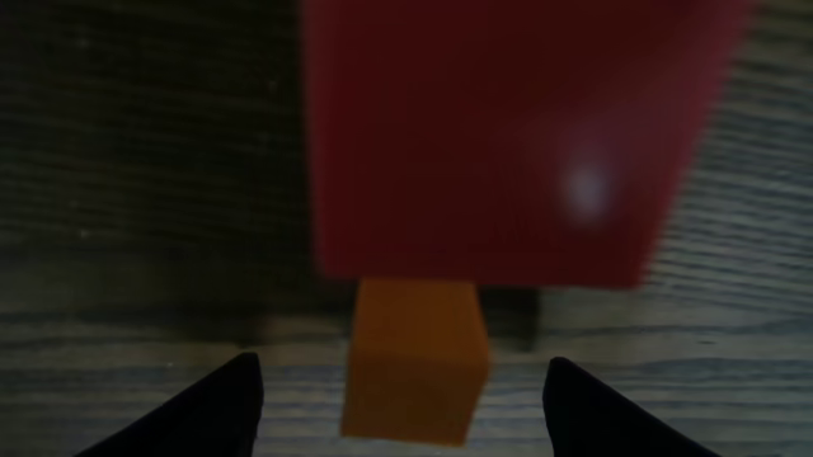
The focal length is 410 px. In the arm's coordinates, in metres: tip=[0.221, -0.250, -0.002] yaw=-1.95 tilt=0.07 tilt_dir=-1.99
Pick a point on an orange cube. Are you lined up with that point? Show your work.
Orange cube: at (417, 358)
Spot straight below the gripper: (398, 381)
Offset right in the picture ≈ 0.004 m
Offset up in the picture ≈ 0.022 m
Picture right, in the arm's axes = (cos(yaw), sin(yaw)) = (cos(-1.95), sin(-1.95)) = (-0.370, -0.929)
Picture up, in the arm's axes = (-sin(yaw), cos(yaw)) = (0.929, -0.370)
Move = offset right * picture right + offset up * picture up = 0.004 * (-0.370, -0.929) + 0.022 * (0.929, -0.370) = (0.019, -0.012) m
New position = tip + move = (0.221, -0.250) + (0.019, -0.012) = (0.240, -0.262) m
Length of the move = sqrt(0.019^2 + (-0.012)^2) = 0.022 m
Lined up (within 0.02 m)? 0.022 >= 0.02, so no
